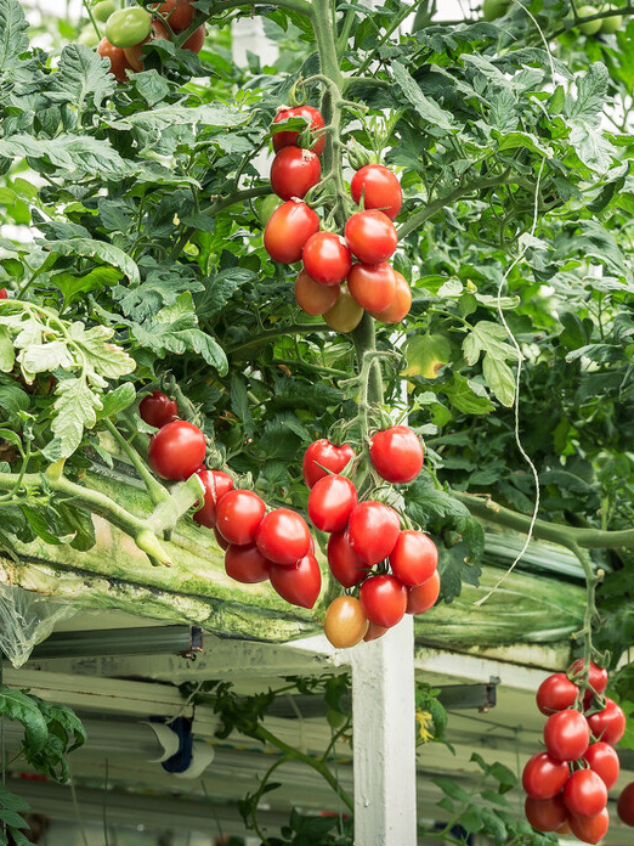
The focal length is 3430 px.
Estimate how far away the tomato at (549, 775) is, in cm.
262.5
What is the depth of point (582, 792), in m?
2.62
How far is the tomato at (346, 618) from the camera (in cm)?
233.5
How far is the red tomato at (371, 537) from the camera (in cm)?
232.1
